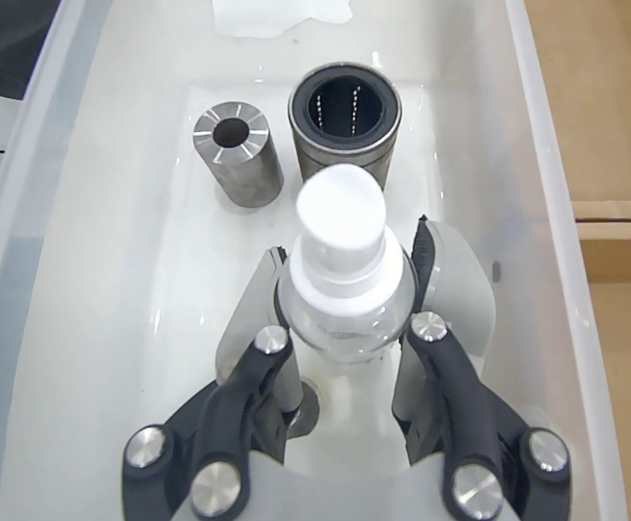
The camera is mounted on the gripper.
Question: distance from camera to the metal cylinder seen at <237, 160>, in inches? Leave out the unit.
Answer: 7.0

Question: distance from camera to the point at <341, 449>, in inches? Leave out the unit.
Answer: 7.3

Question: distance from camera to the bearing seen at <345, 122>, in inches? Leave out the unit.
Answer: 7.3

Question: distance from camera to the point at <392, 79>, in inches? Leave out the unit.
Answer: 9.3

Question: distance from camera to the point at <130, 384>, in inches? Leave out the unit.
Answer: 7.9

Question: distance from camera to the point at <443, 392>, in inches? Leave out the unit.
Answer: 2.8

